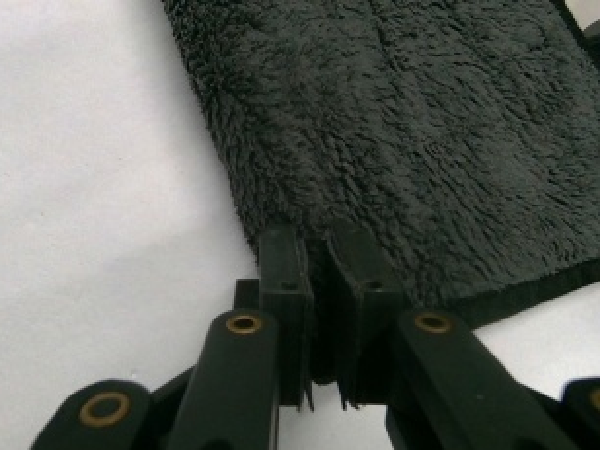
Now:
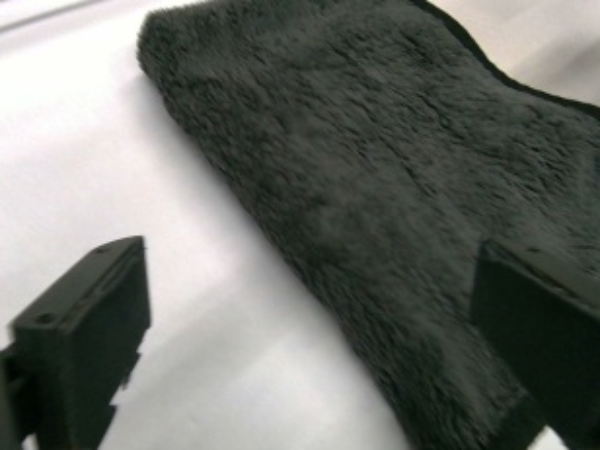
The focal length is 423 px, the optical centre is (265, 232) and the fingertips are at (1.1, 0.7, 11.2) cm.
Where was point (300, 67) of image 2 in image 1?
out of view
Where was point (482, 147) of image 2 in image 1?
[479, 46]
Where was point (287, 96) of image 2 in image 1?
out of view
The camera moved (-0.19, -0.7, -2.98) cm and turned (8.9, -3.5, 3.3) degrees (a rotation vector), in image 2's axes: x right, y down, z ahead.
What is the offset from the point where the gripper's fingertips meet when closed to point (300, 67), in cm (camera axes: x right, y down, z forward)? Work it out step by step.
Same point in image 1: out of view, so can't triangulate
Estimated depth ≈ 17.6 cm
Right of the camera = (x − centre x) × depth / focal length = (300 − 265) × 17.6 / 423 = 1.5 cm
Down from the camera = (y − centre y) × depth / focal length = (67 − 232) × 17.6 / 423 = -6.9 cm
Offset = (right, down, depth) − fingertips = (1.5, -6.9, 17.6) − (1.1, 0.7, 11.2) = (0.4, -7.6, 6.4) cm
Between the fingers? no
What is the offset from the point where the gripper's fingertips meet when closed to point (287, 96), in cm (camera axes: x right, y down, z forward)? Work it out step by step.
Same point in image 1: out of view, so can't triangulate
Estimated depth ≈ 16.7 cm
Right of the camera = (x − centre x) × depth / focal length = (287 − 265) × 16.7 / 423 = 0.9 cm
Down from the camera = (y − centre y) × depth / focal length = (96 − 232) × 16.7 / 423 = -5.4 cm
Offset = (right, down, depth) − fingertips = (0.9, -5.4, 16.7) − (1.1, 0.7, 11.2) = (-0.2, -6.1, 5.5) cm
Between the fingers? no
